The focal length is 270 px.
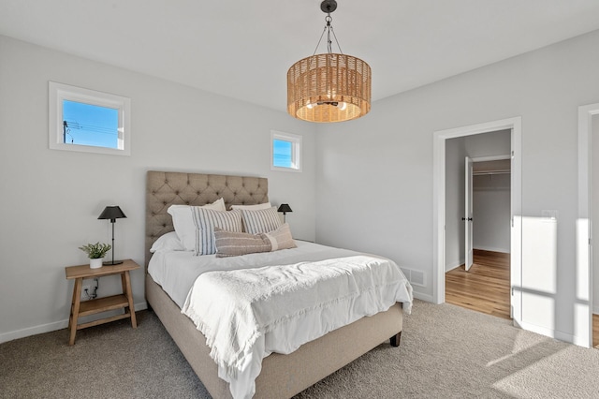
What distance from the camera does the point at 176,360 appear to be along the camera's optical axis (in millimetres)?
2135

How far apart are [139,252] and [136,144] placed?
1201 mm

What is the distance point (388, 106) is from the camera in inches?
150

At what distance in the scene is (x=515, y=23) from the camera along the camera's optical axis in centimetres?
222

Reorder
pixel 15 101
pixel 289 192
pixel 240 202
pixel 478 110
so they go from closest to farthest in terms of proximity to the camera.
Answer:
pixel 15 101, pixel 478 110, pixel 240 202, pixel 289 192

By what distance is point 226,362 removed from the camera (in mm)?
1346

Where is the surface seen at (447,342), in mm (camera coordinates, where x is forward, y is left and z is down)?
(2404, -1301, 1251)

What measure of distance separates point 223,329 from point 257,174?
9.45 ft

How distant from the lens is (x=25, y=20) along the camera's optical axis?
2184 mm

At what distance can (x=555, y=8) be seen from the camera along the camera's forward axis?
2.05 metres

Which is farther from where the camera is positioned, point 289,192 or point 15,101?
point 289,192

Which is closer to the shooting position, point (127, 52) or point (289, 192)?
point (127, 52)

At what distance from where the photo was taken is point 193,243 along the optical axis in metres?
2.66

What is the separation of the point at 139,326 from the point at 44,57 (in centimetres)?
270

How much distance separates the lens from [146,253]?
3053 millimetres

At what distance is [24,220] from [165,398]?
209 cm

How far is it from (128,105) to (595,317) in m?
5.49

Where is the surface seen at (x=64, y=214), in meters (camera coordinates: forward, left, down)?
(2.65, 2.27, 0.15)

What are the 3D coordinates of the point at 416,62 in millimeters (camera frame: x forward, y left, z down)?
(2832, -1203, -1416)

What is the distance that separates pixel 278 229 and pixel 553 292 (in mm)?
2639

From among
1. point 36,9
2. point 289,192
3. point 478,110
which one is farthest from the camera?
point 289,192

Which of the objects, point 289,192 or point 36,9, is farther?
point 289,192

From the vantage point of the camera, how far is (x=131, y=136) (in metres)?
3.02
